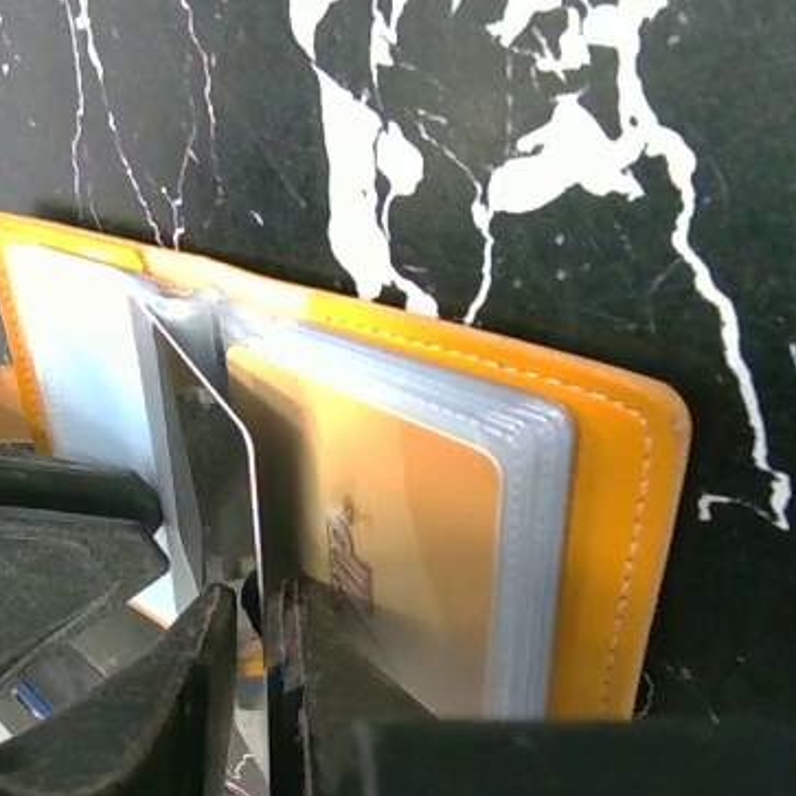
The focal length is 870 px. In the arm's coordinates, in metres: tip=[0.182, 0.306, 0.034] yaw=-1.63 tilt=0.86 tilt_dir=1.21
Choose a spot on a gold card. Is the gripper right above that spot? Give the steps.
Gold card: at (378, 503)
Spot straight below the gripper: (264, 589)
Offset right in the image ≈ 0.020 m
Offset up in the image ≈ 0.028 m
Image right, in the arm's axes = (cos(yaw), sin(yaw)) = (cos(-1.63), sin(-1.63)) = (-0.059, -0.998)
Image up, in the arm's axes = (-sin(yaw), cos(yaw)) = (0.998, -0.059)
Move = offset right × image right + offset up × image up = 0.020 × (-0.059, -0.998) + 0.028 × (0.998, -0.059) = (0.027, -0.022) m
Target = tip + move = (0.182, 0.306) + (0.027, -0.022) = (0.209, 0.284) m
Length of the move = √(0.027² + (-0.022)²) = 0.035 m
Lined up (within 0.02 m)? 0.035 ≥ 0.02, so no
